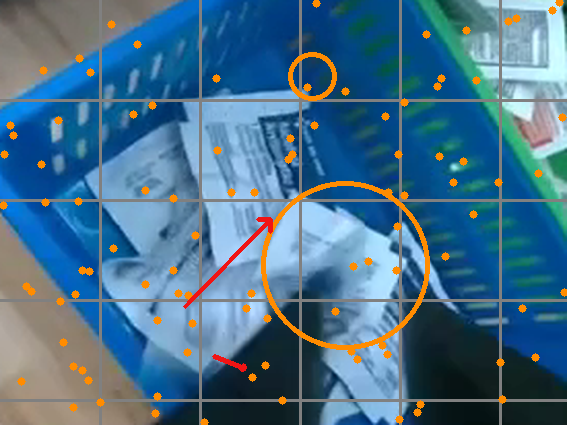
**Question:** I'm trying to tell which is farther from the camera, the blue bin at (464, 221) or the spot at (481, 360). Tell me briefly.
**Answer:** The blue bin at (464, 221) lies farther out.

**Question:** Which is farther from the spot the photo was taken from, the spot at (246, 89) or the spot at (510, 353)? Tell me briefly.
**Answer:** It would be the spot at (246, 89).

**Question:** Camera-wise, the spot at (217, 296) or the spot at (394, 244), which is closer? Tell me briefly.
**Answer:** The spot at (217, 296) sits closer.

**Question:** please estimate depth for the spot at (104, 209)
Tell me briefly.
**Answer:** 7.4 inches or so.

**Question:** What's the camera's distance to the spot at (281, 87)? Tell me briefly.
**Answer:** The depth is 8.4 inches.

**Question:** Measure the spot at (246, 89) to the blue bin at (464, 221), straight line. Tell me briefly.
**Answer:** 3.1 inches

